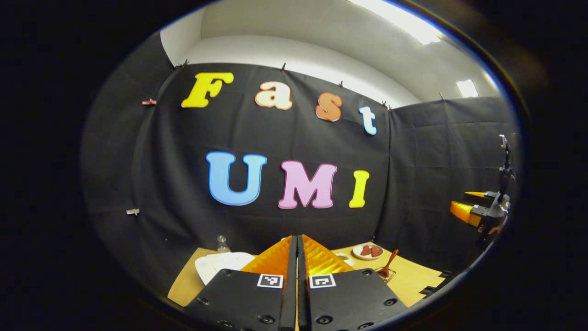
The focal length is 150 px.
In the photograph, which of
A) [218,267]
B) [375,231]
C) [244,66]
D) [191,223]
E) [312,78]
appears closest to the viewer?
[218,267]

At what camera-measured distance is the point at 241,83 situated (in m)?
0.740

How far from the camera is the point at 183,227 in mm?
598

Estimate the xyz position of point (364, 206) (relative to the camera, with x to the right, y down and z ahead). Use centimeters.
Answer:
(51.0, 31.6, 97.0)

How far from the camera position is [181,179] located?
62.3cm

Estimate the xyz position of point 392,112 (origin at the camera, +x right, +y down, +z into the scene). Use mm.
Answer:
(992, -651, 1159)

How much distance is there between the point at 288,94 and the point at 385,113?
954 millimetres

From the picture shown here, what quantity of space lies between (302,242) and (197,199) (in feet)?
2.468

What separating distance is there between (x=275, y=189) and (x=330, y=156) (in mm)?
407

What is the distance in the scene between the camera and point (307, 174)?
2.754 feet

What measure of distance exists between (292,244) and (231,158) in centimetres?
70.2

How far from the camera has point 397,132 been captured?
1089 millimetres

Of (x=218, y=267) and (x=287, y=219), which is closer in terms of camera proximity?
(x=218, y=267)

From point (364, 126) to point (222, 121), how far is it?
987mm

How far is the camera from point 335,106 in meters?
0.925

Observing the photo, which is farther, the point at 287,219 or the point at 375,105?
the point at 375,105

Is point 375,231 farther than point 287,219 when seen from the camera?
Yes

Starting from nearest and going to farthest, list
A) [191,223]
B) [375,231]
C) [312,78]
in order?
1. [191,223]
2. [312,78]
3. [375,231]

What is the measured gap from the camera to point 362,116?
3.310 ft

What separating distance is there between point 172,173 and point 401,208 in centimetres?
161.3

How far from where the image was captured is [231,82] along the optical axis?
2.355ft

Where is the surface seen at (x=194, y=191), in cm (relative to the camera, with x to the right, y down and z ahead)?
(-54.4, 13.9, 64.4)

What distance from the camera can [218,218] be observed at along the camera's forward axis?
0.674 metres
